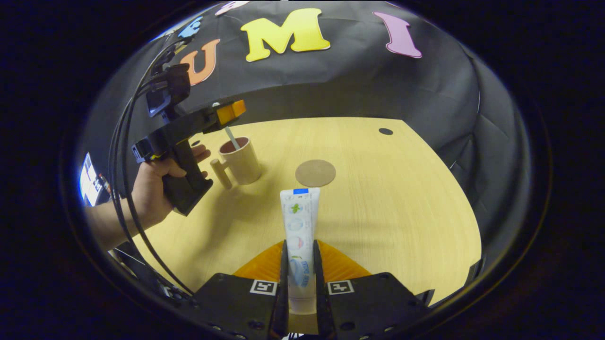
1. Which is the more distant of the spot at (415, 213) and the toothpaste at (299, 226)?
That would be the spot at (415, 213).
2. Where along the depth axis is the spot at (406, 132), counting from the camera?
It's 44.7 centimeters away.
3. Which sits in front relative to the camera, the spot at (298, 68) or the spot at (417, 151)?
The spot at (417, 151), by the look of it.
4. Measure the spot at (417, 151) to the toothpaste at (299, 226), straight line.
Roughly 44.8 centimeters.
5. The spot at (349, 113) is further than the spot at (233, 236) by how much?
Around 31.0 centimeters deeper.
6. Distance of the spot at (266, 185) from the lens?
Depth: 34.2 centimeters.
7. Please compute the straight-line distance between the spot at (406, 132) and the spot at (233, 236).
My estimate is 63.8 centimeters.
